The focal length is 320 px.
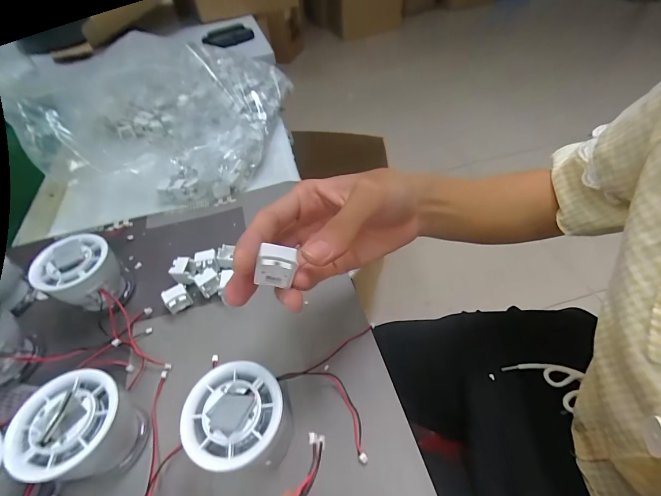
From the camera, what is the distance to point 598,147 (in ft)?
0.930

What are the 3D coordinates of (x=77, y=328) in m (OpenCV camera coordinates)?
(-0.225, 0.071, 0.286)

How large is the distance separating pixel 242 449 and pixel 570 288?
4.093 feet

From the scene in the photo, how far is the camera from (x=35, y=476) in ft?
0.562

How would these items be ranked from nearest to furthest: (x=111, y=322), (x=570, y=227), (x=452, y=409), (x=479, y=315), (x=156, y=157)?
1. (x=111, y=322)
2. (x=570, y=227)
3. (x=452, y=409)
4. (x=156, y=157)
5. (x=479, y=315)

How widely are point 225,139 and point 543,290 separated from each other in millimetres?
1141

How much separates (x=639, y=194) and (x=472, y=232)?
0.370 feet

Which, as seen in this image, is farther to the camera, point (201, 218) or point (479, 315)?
point (479, 315)

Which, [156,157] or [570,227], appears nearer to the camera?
[570,227]

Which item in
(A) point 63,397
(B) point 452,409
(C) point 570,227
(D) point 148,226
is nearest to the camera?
(A) point 63,397

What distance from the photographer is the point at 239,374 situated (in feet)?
0.676

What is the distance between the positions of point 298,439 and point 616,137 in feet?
1.123

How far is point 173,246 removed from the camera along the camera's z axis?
1.146ft

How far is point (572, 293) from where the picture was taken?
109.0 cm

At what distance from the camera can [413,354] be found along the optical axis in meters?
0.487

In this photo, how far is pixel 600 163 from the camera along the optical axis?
0.916ft

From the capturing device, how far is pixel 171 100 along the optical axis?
19.89 inches

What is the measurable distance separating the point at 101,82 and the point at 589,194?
0.641 meters

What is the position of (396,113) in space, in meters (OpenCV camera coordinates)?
(0.314, -0.637, 1.535)

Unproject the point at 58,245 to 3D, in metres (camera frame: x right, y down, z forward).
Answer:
(-0.231, -0.002, 0.274)

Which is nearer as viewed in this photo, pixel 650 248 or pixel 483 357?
pixel 650 248

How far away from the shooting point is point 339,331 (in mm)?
281

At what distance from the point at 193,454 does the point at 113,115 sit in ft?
1.685
